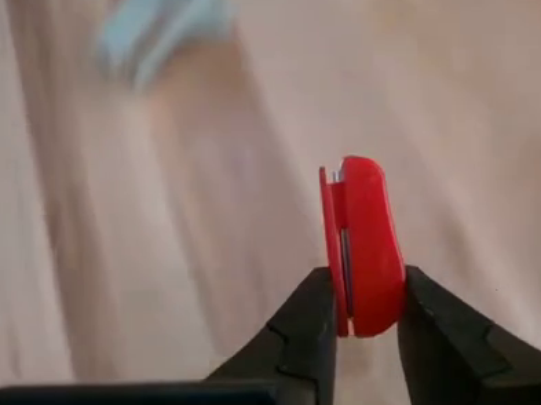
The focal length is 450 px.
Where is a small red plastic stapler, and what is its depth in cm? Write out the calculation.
Pixel: (358, 241)
Edges: (351, 155), (376, 334)
Apparent size = √((376 - 351)² + (334 - 155)²) = 181 px
True size ≈ 4.0 cm
Distance from the camera = focal length · true size / apparent size = 450 · 4.0 / 181 = 9.9 cm
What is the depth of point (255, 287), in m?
0.145
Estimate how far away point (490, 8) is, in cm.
17.9
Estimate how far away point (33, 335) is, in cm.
14.3
